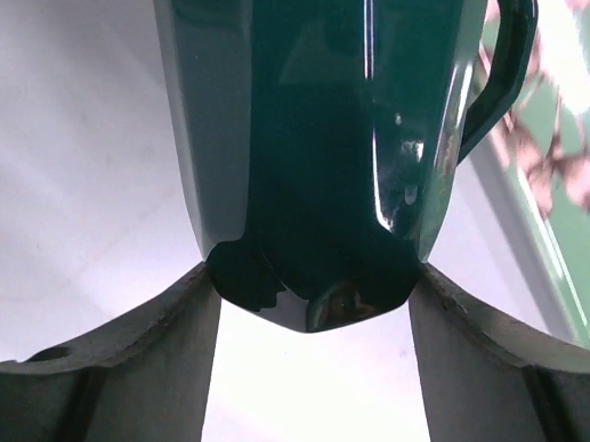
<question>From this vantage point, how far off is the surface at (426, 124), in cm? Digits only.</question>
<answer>10.1</answer>
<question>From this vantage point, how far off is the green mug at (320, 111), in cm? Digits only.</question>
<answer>9.7</answer>
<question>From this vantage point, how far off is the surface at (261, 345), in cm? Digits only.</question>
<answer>25.7</answer>
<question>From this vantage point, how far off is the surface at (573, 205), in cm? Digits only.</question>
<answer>20.2</answer>
